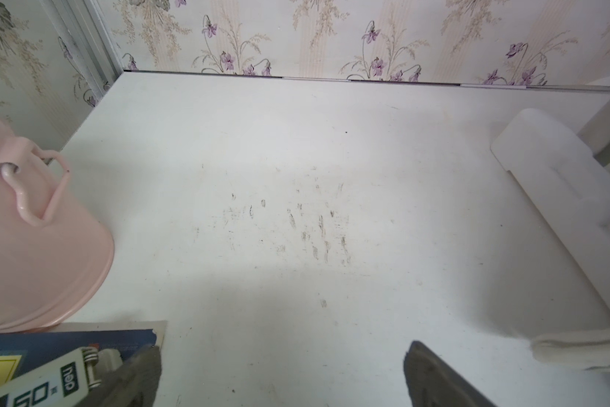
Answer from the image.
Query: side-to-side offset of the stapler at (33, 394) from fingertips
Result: Left 11.0 cm.
